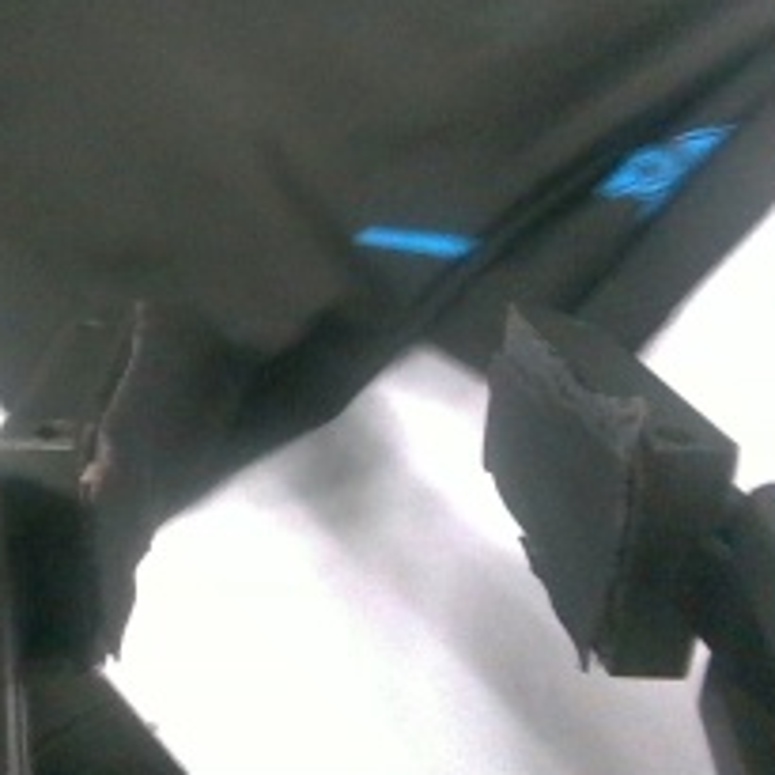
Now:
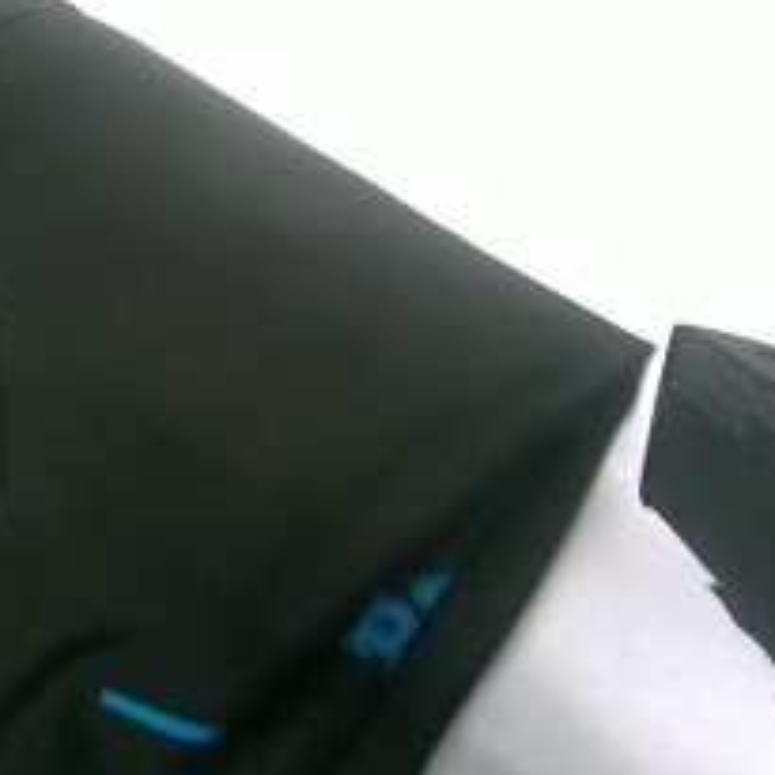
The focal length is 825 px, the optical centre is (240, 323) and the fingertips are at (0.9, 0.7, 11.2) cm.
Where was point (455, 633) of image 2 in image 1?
[734, 175]
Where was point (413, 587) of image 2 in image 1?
[678, 141]
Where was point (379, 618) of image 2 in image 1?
[636, 167]
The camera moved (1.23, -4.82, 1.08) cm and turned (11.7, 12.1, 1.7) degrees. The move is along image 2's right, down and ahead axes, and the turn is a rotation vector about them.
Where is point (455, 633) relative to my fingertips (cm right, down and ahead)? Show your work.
Same point in image 1: (734, 175)
Lens distortion: small
With the camera's turn undone = (734, 175) rotated by (-11.7, -12.1, -1.7) degrees = (514, 341)
Disparity in y = 341 - 633 = -292 px
Pixels from centre = 341 - 323 = 18 px
Depth = (focal length * move down - pixels from centre * move ahead) / disparity = (825 * (-4.82) - 18 * 1.08) / (-292) = (-3976.5 - 19.44) / (-292) = -3995.94 / (-292) = 13.7 cm
Right of the camera = (x - centre x) * depth / focal length = (455 - 240) * 13.7 / 825 = 3.6 cm
Down from the camera = (y - centre y) * depth / focal length = (633 - 323) * 13.7 / 825 = 5.1 cm
From the fingertips = (right, down, depth) - fingertips = (3.6, 5.1, 13.7) - (0.9, 0.7, 11.2) = (2.7, 4.4, 2.5) cm
Would closing now pinch that exact spot? no
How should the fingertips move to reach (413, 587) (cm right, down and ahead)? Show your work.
Same point in image 1: (678, 141)
Lens distortion: small
With the camera's turn undone = (678, 141) rotated by (-11.7, -12.1, -1.7) degrees = (464, 311)
Disparity in y = 311 - 587 = -276 px
Pixels from centre = 311 - 323 = -12 px
Depth = (focal length * move down - pixels from centre * move ahead) / disparity = (825 * (-4.82) - (-12) * 1.08) / (-276) = (-3976.5 - (-12.96)) / (-276) = -3963.54 / (-276) = 14.4 cm
Right of the camera = (x - centre x) * depth / focal length = (413 - 240) * 14.4 / 825 = 3.0 cm
Down from the camera = (y - centre y) * depth / focal length = (587 - 323) * 14.4 / 825 = 4.6 cm
From the fingertips = (right, down, depth) - fingertips = (3.0, 4.6, 14.4) - (0.9, 0.7, 11.2) = (2.1, 3.9, 3.2) cm
Would closing now pinch that exact spot? no
